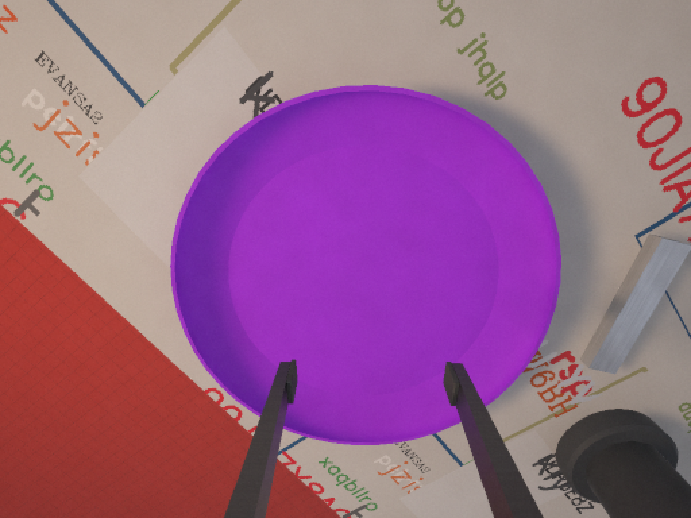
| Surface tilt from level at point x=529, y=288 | 28° |
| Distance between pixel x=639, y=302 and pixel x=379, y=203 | 20.1 cm |
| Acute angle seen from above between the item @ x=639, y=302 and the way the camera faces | 9° |
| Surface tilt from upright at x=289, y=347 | 90° |
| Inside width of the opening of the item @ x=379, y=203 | 26.3 cm |
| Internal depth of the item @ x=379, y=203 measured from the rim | 2.0 cm |
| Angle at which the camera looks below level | 71° |
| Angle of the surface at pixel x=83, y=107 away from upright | 90° |
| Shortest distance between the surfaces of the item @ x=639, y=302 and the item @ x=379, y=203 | 5.4 cm |
